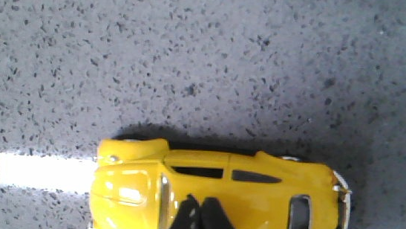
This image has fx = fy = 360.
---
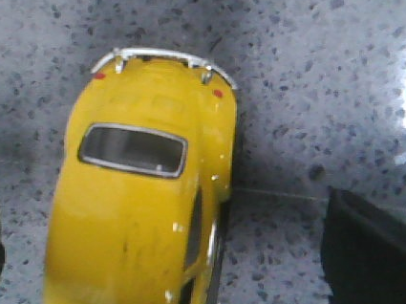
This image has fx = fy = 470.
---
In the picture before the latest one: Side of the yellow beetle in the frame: right.
